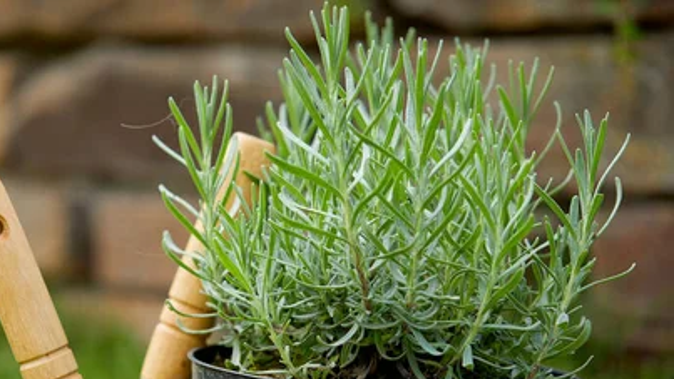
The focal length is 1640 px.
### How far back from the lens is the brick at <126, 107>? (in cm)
128.1 centimeters.

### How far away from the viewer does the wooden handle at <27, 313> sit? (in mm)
743 millimeters.

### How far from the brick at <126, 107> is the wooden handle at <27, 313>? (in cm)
56.4 centimeters.

